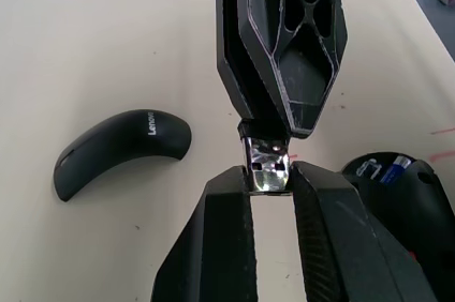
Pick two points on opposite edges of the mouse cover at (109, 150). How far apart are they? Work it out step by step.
Real size ≈ 10.8 cm
Endpoints: (54, 171), (186, 123)
Apparent size = √((186 - 54)² + (171 - 123)²) = 140 px
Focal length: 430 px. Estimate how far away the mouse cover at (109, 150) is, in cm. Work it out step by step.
Distance = focal length × real size / apparent size = 430 × 10.8 / 140 = 33.2 cm
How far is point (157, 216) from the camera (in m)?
0.29
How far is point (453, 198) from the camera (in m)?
0.24
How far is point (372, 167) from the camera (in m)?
0.25
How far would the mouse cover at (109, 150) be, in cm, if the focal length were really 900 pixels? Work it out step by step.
Distance = focal length × real size / apparent size = 900 × 10.8 / 140 = 69.4 cm
